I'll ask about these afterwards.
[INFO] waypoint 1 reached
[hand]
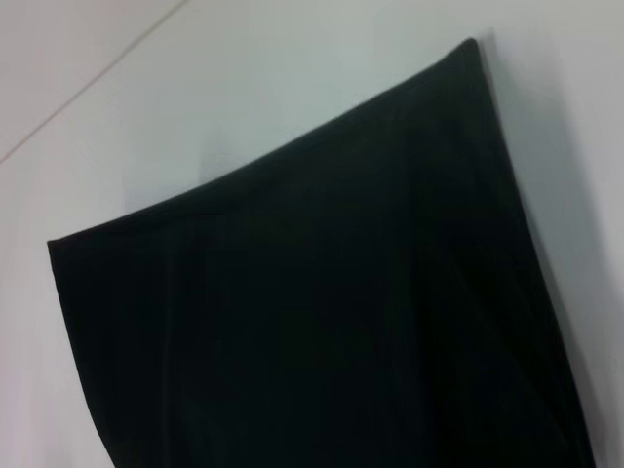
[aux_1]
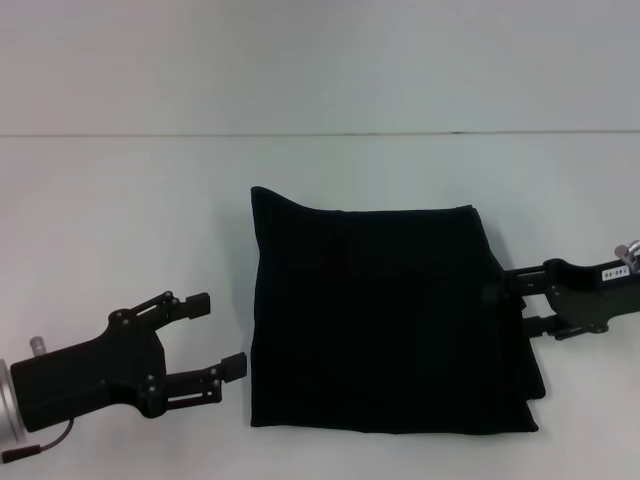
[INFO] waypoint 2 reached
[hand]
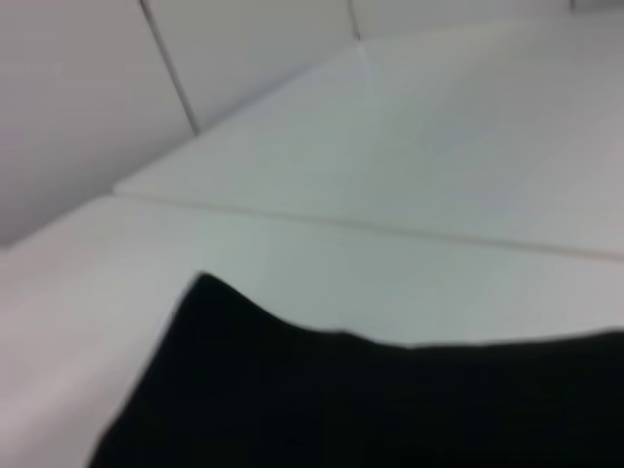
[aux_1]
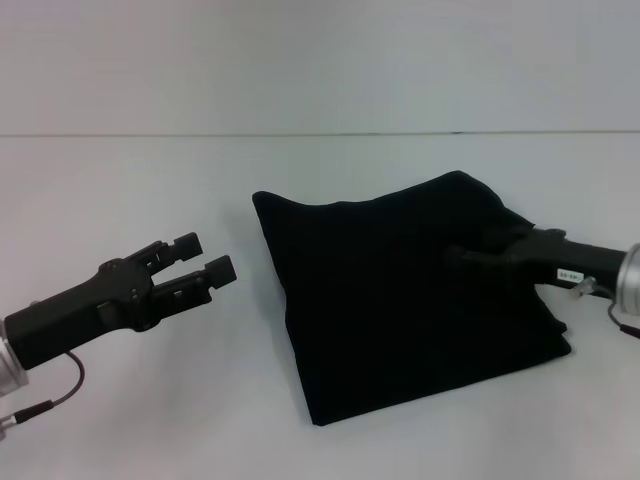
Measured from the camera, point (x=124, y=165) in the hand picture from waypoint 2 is 87.6 cm away.
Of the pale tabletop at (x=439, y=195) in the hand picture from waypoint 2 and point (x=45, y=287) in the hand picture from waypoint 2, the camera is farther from point (x=45, y=287) in the hand picture from waypoint 2.
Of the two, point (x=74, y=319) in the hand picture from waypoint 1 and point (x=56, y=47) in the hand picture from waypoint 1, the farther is point (x=56, y=47) in the hand picture from waypoint 1.
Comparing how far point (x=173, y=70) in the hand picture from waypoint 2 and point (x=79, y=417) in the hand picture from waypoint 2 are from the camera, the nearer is point (x=79, y=417) in the hand picture from waypoint 2.
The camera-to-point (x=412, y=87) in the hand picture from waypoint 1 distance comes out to 26.4 cm.
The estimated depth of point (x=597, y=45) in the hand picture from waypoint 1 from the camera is 21.0 cm.
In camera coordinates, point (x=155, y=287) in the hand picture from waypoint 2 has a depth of 51.1 cm.
